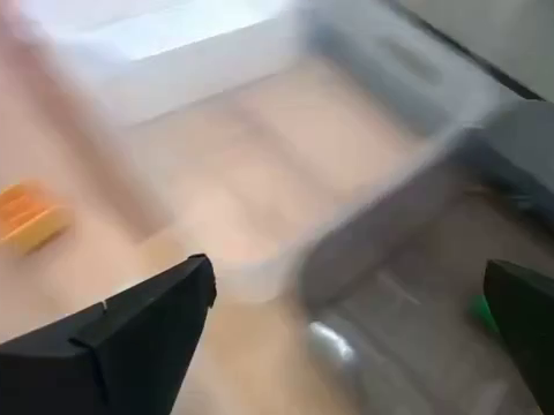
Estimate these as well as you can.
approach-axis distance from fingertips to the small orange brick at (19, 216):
0.108 m.
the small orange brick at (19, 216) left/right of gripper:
Left.
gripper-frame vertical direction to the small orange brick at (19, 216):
Down.
